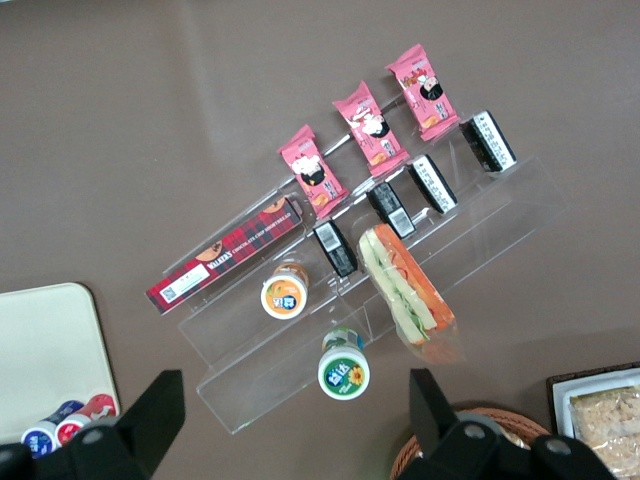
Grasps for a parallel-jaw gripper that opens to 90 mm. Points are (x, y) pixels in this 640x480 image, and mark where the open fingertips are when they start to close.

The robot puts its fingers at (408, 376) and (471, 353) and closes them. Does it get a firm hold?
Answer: No

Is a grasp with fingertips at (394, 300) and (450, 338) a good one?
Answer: No

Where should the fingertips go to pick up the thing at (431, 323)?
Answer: [[385, 338], [454, 294]]

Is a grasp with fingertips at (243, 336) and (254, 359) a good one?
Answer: Yes

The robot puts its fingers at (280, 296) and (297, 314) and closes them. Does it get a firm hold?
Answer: No

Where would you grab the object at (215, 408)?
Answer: [[229, 346], [246, 362]]

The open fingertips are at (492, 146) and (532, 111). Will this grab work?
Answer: No

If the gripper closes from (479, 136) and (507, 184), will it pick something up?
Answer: No

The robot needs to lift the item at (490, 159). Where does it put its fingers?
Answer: [[468, 167], [504, 127]]

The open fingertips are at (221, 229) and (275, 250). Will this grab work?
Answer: No

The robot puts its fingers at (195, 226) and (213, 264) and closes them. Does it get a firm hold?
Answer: No

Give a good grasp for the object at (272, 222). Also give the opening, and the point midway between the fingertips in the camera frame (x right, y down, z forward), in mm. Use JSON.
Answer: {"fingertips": [[215, 235], [240, 271]], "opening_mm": 63, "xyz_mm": [-137, 19, 550]}

